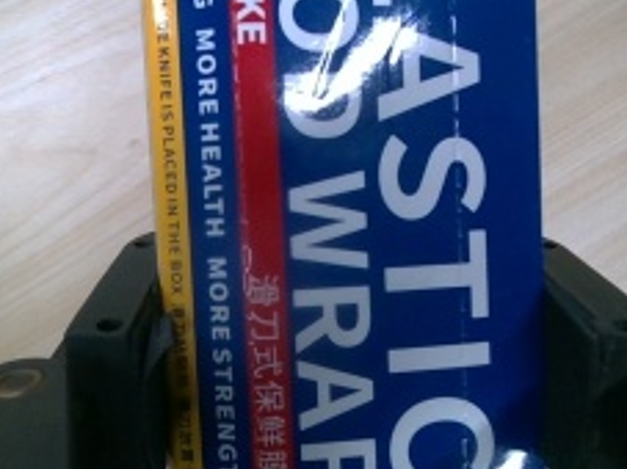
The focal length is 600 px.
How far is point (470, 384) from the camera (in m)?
0.084
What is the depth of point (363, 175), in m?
0.082
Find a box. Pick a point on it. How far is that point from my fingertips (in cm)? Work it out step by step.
Where the fingertips would meet: pixel (330, 274), depth ≈ 11.4 cm
Box: pixel (341, 15), depth ≈ 8.1 cm
Forward = object depth - fingertip depth = 8.1 - 11.4 = -3.3 cm
Right of the fingertips ≈ -0.1 cm
Down from the fingertips ≈ -3.7 cm
Total distance = √(forward² + right² + down²) = √((-3.3)² + (-0.1)² + (-3.7)²) = 5.0 cm
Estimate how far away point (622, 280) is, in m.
0.250
